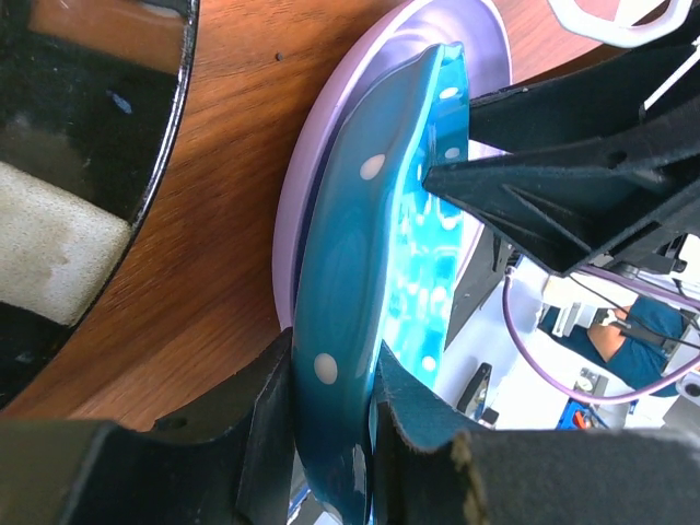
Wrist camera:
[request] What depth would a depth sensor at the camera report for the point at (208, 41)?
a. 35 millimetres b. 19 millimetres c. 121 millimetres d. 65 millimetres
[reply] c. 121 millimetres
[request] How far back from the lens is the point at (533, 234)?
a. 294 millimetres b. 202 millimetres c. 96 millimetres d. 139 millimetres
[reply] b. 202 millimetres
[request] What is the distance between the camera and the point at (8, 325)?
a. 85 millimetres b. 30 millimetres c. 60 millimetres d. 42 millimetres
[reply] a. 85 millimetres
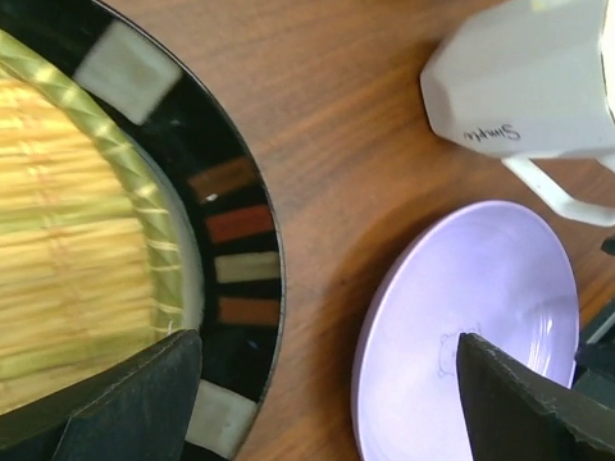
[request] What depth would a depth sensor at the camera report for the point at (552, 410)?
a. 38 millimetres b. 82 millimetres
[reply] b. 82 millimetres
[request] How far back from the lens is the point at (411, 331)?
a. 286 millimetres b. 134 millimetres
[reply] a. 286 millimetres
[request] What is the distance between the camera and the point at (354, 14)?
a. 1202 millimetres b. 557 millimetres c. 2592 millimetres d. 259 millimetres
[reply] d. 259 millimetres
